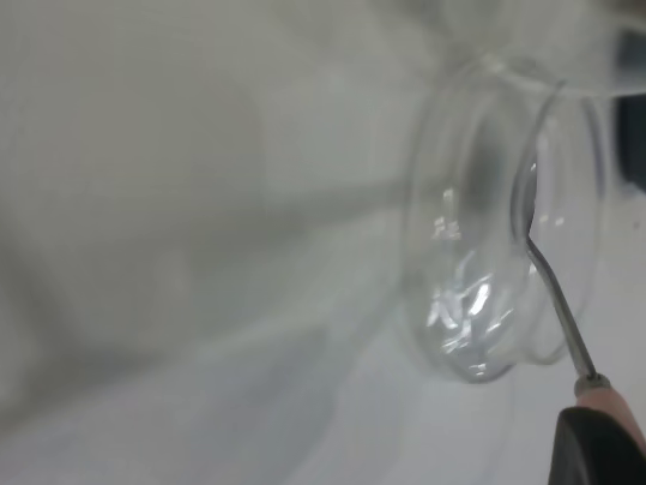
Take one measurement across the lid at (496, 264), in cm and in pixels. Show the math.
Physical size ≈ 9.9 cm
Endpoints: (481, 383), (522, 62)
Size in the image = √((522 − 481)² + (383 − 62)²) = 324 px
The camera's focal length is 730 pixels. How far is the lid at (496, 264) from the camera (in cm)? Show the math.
Distance = focal length × physical size ÷ size in the image = 730 × 9.9 ÷ 324 = 22.3 cm
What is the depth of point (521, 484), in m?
0.29
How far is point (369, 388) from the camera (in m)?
0.18
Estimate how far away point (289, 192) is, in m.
0.14
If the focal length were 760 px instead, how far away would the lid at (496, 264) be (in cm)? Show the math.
Distance = focal length × physical size ÷ size in the image = 760 × 9.9 ÷ 324 = 23.2 cm
